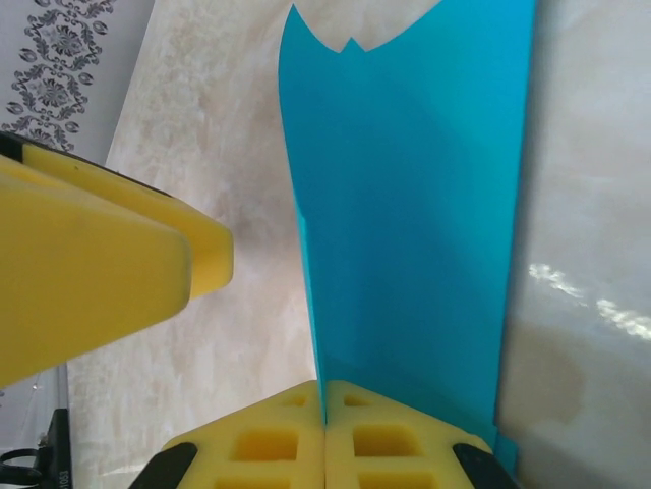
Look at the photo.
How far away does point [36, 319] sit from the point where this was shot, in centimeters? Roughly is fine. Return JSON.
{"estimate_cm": 6}
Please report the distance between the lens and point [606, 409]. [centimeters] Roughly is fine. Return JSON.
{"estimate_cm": 7}
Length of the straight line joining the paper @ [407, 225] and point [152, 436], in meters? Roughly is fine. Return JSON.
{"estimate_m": 0.18}
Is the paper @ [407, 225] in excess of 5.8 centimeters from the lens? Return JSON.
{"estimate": true}
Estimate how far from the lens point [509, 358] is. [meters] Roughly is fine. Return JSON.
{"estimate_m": 0.08}
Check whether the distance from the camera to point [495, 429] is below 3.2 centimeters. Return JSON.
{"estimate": false}
